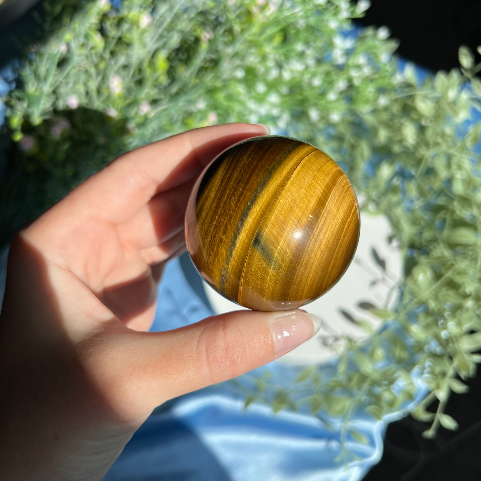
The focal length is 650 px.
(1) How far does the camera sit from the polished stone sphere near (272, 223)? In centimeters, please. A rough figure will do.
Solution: About 21 centimeters.
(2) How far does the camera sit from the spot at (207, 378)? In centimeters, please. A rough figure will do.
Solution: About 22 centimeters.
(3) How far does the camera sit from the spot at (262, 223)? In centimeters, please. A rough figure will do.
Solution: About 21 centimeters.
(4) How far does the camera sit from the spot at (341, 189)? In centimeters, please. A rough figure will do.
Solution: About 22 centimeters.
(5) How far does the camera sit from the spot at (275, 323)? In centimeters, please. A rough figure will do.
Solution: About 23 centimeters.
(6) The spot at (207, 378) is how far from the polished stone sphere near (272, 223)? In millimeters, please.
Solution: About 59 millimeters.
